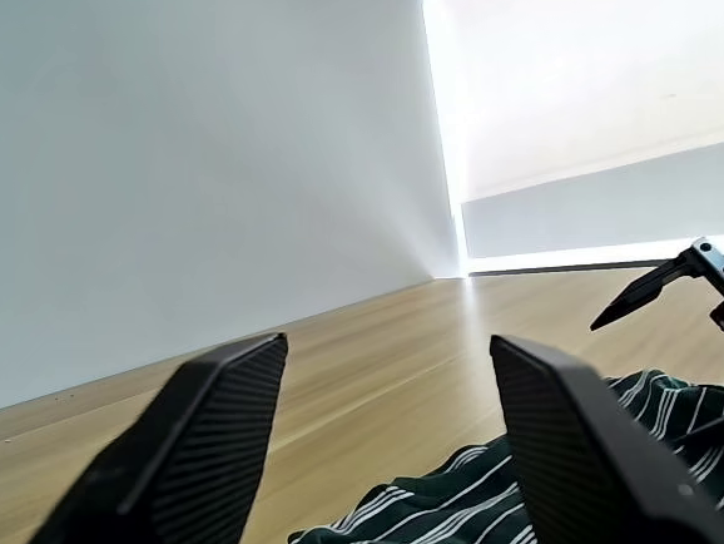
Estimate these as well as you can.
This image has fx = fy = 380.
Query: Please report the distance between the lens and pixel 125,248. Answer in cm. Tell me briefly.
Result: The distance from the camera to pixel 125,248 is 63.3 centimetres.
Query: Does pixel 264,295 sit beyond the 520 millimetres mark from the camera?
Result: Yes.
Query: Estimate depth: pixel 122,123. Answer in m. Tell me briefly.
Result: Pixel 122,123 has a depth from the camera of 0.638 metres.
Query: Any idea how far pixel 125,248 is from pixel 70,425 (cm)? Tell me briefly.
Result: The segment joining pixel 125,248 and pixel 70,425 has a length of 28.6 centimetres.
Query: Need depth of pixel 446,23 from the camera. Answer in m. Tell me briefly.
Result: The camera is separated from pixel 446,23 by 0.970 metres.
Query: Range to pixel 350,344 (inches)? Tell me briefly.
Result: Measured from the camera, pixel 350,344 is 22.0 inches away.
